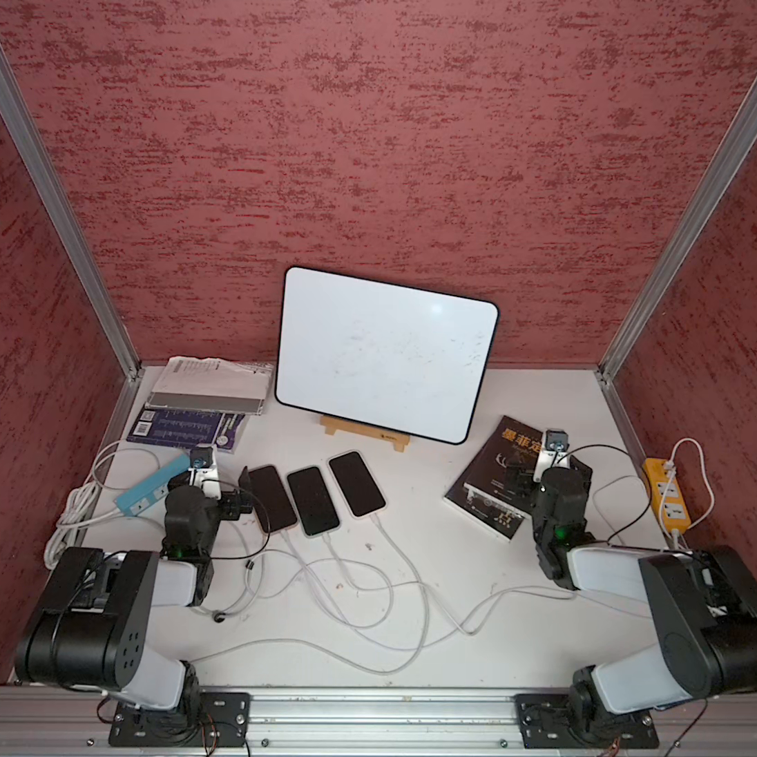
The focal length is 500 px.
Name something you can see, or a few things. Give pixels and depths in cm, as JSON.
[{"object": "white power strip cord", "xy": [670, 466], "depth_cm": 101.6}, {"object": "purple and grey booklet", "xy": [197, 402], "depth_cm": 111.3}, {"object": "white coiled cable left edge", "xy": [73, 516], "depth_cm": 98.0}, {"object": "white board with black frame", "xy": [405, 360], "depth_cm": 98.3}]
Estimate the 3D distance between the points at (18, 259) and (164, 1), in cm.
46.1
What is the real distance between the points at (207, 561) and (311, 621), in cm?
23.3
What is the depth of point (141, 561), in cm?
50.1
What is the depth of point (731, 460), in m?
0.883
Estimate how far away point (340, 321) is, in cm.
96.5
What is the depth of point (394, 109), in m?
0.819
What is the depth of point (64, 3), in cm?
71.8
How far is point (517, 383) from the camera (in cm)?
123.0
